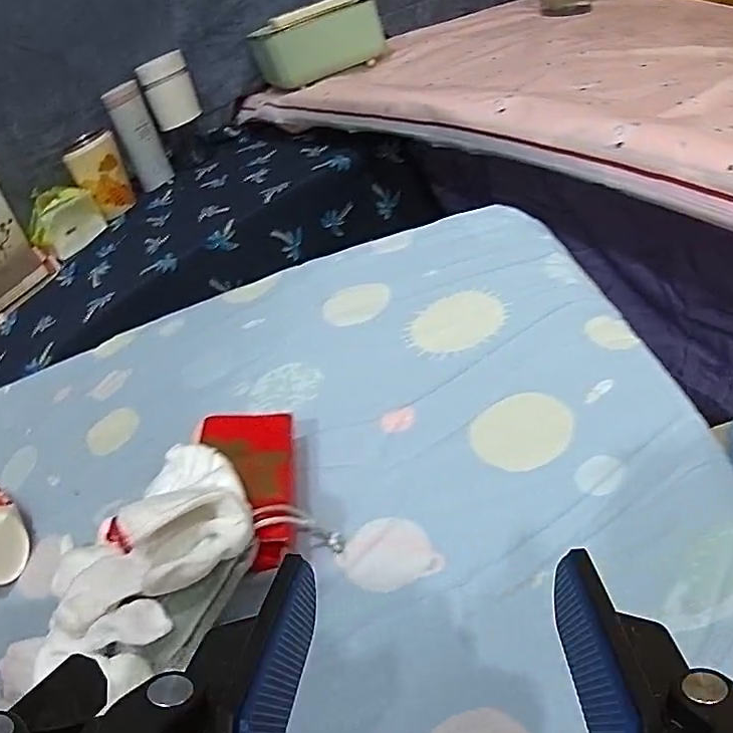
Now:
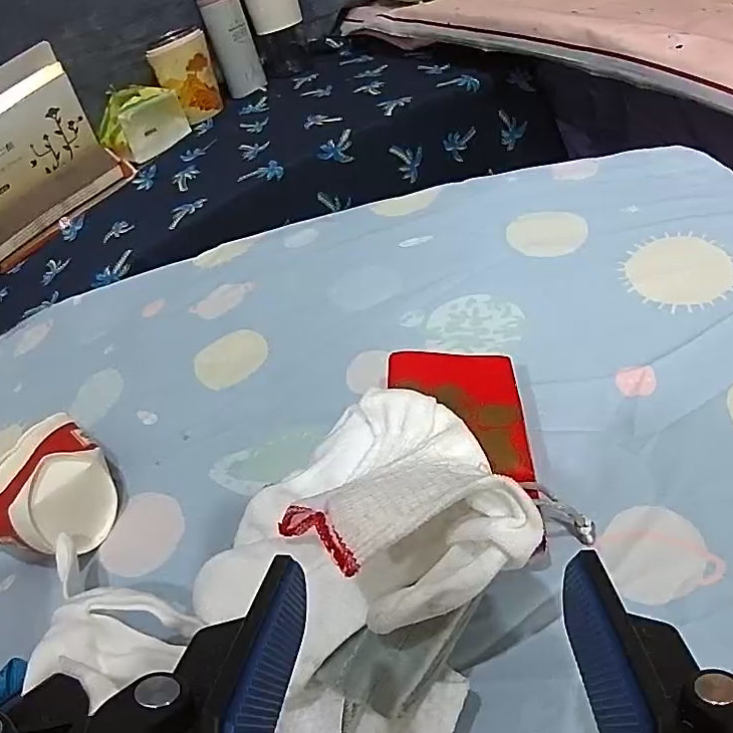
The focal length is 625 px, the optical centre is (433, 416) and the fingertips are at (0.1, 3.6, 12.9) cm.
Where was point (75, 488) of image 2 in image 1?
out of view
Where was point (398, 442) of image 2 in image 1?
[187, 480]
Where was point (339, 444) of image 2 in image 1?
[157, 486]
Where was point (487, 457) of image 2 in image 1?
[245, 487]
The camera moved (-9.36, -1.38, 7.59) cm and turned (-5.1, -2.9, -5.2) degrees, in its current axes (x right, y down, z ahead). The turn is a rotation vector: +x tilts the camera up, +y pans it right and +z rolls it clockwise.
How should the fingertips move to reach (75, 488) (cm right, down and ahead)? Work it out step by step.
In image 1: out of view, so can't triangulate
Depth by eye: about 26.1 cm
Right of the camera: about -17.1 cm
Down from the camera: about 3.4 cm
Offset = (right, down, depth) - fingertips = (-17.1, 3.4, 26.1) - (0.1, 3.6, 12.9) = (-17.2, -0.2, 13.2) cm
If I closed now, would that point be between the fingertips? no
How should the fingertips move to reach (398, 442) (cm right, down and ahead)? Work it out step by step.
In image 1: (187, 480)
Lens distortion: too large to triangulate
Depth by eye: about 21.1 cm
Right of the camera = (x - centre x) * depth / focal length = (398 - 433) * 21.1 / 625 = -1.2 cm
Down from the camera = (y - centre y) * depth / focal length = (442 - 416) * 21.1 / 625 = 0.9 cm
Offset = (right, down, depth) - fingertips = (-1.2, 0.9, 21.1) - (0.1, 3.6, 12.9) = (-1.3, -2.7, 8.2) cm
If I closed now, would that point be between the fingertips? no
